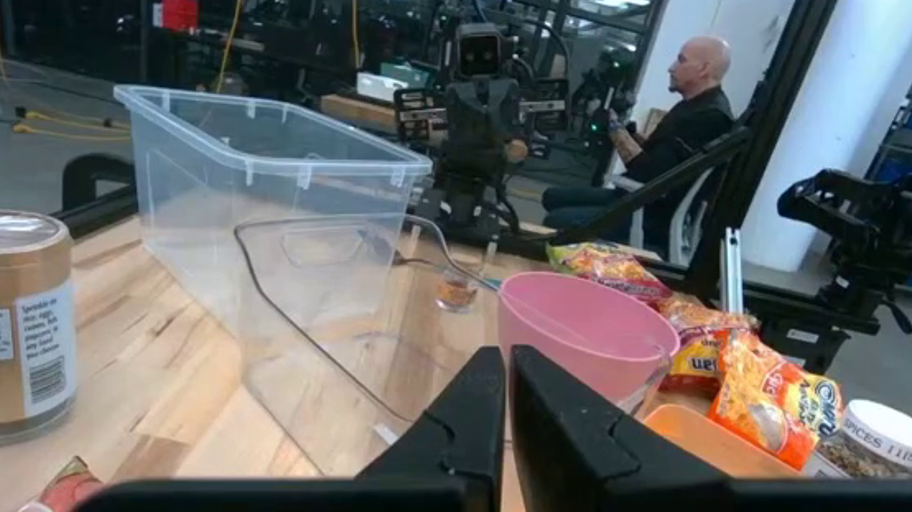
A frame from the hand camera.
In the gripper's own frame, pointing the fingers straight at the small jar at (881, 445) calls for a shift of 21.6 centimetres to the right and 12.7 centimetres down.
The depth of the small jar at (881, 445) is 28.5 centimetres.
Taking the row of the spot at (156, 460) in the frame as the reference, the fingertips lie above it.
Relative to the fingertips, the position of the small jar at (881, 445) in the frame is lower.
